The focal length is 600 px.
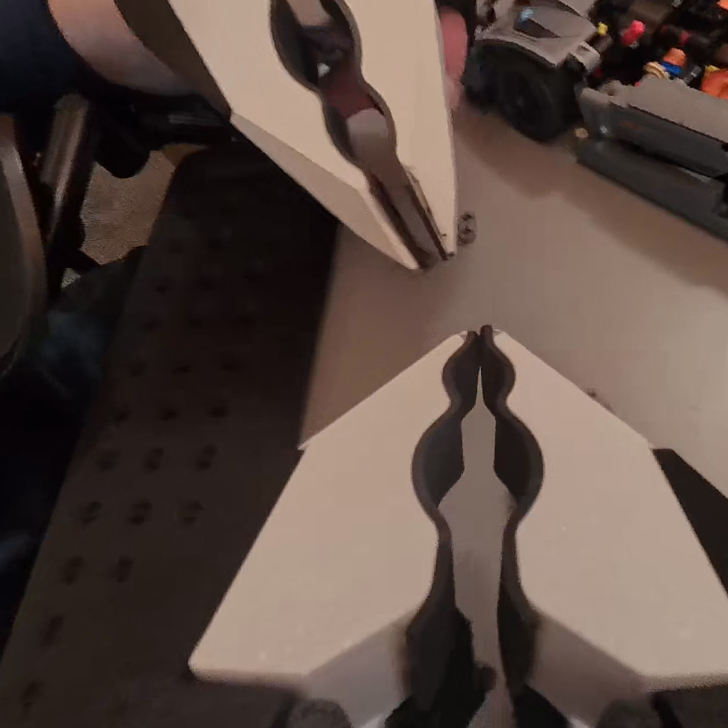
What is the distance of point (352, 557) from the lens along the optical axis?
7.7 centimetres

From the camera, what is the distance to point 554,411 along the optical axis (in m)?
0.098

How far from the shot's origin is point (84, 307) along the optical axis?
1.534ft

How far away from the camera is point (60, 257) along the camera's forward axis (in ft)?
0.951

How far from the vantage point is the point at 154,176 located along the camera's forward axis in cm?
88.4

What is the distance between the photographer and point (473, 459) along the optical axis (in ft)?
0.729

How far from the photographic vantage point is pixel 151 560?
0.236 meters

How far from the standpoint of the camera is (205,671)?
6.7 centimetres

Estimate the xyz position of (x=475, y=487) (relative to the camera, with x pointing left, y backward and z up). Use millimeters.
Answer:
(-44, -217, -47)

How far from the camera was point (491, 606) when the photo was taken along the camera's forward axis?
19.5 centimetres
